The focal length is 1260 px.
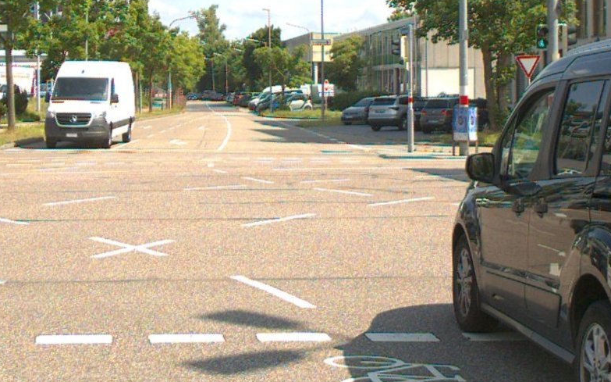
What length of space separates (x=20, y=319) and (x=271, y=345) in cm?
194

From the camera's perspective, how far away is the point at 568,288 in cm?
639

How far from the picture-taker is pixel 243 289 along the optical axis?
986 cm

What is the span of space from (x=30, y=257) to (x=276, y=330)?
4074mm

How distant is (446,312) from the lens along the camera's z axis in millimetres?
9086

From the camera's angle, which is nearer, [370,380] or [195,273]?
[370,380]

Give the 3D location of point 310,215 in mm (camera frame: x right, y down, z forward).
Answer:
(54, 290, 15349)

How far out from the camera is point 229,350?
766 centimetres

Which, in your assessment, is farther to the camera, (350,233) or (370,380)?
(350,233)

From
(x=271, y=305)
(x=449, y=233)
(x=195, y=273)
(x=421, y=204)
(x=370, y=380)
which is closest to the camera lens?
(x=370, y=380)

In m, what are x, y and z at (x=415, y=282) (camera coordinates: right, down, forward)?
(0.90, 0.71, 10.51)

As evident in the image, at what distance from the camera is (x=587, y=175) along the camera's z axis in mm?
6365

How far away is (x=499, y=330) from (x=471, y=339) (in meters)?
0.30

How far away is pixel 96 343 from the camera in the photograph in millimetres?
7890

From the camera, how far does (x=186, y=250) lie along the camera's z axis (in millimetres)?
12205

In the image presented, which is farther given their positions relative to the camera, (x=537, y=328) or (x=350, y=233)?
(x=350, y=233)

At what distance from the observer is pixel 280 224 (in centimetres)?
1445

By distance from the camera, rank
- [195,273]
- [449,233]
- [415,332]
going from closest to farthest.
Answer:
[415,332], [195,273], [449,233]

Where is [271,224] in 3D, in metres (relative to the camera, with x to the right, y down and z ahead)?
(-0.39, 0.36, 14.44)

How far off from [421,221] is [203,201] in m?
3.47

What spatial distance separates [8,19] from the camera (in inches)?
1721

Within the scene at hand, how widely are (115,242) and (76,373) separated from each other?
572 cm

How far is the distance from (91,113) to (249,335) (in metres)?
30.3
